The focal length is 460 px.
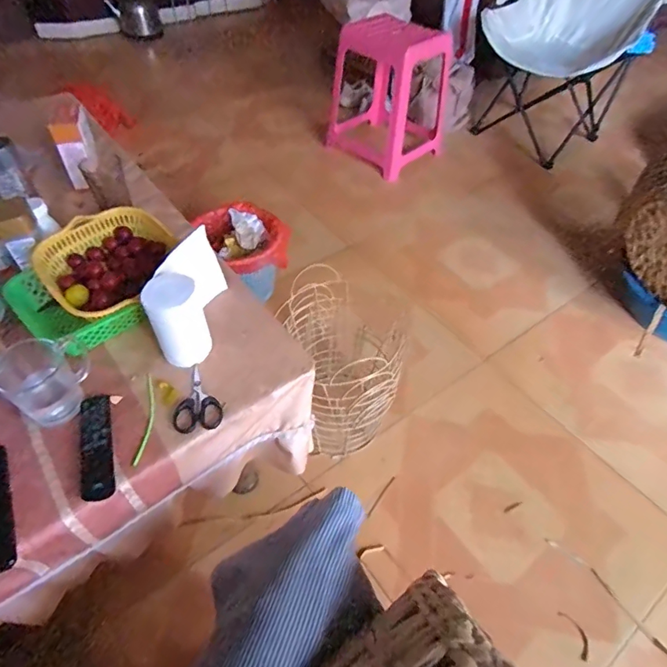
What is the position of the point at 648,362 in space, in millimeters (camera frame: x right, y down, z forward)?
(828, 77, 1210)

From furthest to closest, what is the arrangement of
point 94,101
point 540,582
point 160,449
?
1. point 94,101
2. point 540,582
3. point 160,449

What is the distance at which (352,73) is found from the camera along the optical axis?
204.6cm

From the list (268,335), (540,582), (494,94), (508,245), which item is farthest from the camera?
(494,94)

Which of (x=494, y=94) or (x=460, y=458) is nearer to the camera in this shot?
(x=460, y=458)

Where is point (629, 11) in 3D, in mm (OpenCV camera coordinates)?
(1106, -1204, 1725)

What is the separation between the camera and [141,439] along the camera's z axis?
603 millimetres

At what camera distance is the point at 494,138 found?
1947 mm

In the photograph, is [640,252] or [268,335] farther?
[640,252]

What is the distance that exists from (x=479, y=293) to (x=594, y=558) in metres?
0.77

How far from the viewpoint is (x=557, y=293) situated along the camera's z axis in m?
1.43

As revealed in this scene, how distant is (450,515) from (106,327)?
79.3cm

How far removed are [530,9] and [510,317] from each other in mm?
1344

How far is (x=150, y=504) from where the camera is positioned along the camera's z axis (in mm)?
631

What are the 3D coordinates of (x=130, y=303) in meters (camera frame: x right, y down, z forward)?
(-0.295, -0.044, 0.672)

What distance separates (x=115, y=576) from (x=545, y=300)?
131.6cm

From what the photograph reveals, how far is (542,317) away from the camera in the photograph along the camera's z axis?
53.72 inches

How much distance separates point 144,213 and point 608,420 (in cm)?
117.4

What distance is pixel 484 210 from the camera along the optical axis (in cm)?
167.5

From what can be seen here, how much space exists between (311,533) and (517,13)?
214.3 centimetres

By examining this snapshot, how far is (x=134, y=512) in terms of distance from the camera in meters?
0.61

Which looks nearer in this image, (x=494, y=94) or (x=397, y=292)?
(x=397, y=292)

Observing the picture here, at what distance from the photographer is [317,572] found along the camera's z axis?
1.583ft
